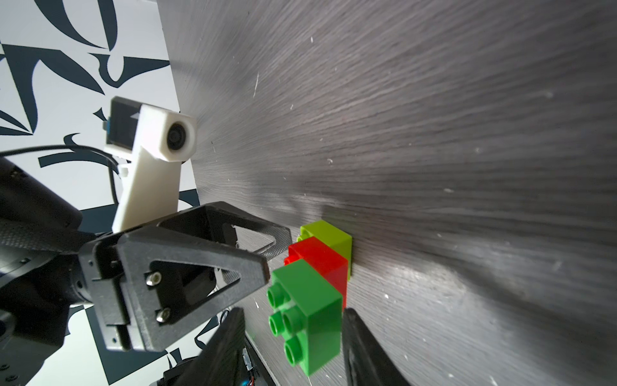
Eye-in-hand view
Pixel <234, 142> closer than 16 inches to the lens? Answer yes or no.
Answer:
Yes
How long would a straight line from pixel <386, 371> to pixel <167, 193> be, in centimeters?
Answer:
17.9 centimeters
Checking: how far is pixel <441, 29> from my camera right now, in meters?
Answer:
0.080 meters
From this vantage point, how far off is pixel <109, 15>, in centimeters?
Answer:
51.3 centimeters
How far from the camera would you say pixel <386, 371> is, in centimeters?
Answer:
6.2 centimeters
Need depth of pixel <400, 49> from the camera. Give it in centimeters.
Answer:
9.3 centimeters
